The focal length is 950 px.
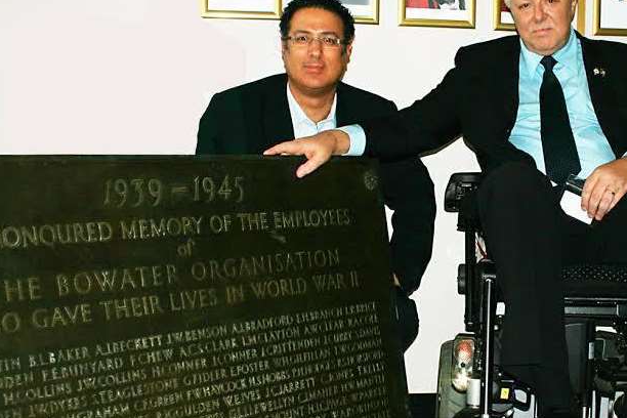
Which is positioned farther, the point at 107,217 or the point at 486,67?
the point at 486,67

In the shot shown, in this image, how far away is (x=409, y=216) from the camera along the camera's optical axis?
3.12 m

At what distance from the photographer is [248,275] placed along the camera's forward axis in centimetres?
214

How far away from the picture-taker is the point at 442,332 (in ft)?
11.9

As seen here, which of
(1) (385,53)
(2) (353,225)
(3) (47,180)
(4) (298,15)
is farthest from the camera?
(1) (385,53)

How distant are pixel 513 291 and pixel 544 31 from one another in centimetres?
87

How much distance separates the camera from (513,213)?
7.33 ft

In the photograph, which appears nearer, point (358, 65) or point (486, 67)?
point (486, 67)

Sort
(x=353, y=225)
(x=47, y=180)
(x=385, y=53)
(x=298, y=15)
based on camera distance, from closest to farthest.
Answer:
(x=47, y=180), (x=353, y=225), (x=298, y=15), (x=385, y=53)

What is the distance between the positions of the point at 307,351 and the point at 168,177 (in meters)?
0.52

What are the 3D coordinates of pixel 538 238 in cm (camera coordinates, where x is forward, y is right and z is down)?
(223, 53, 7)

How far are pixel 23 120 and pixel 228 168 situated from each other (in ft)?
4.76

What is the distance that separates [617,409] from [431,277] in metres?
1.18

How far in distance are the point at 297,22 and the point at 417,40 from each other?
27.4 inches

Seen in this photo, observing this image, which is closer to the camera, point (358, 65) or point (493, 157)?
point (493, 157)

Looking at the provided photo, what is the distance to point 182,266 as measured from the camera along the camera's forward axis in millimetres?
2032

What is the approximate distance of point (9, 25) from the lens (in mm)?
3311

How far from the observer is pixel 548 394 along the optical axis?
7.30ft

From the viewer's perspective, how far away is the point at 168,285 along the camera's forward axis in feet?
6.56

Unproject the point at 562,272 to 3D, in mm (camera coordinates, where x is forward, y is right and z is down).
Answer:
(2386, 630, 159)

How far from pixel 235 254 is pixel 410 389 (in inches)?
65.5

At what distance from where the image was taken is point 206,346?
2.03 m

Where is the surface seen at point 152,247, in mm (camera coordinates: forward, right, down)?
(1991, -339, 81)
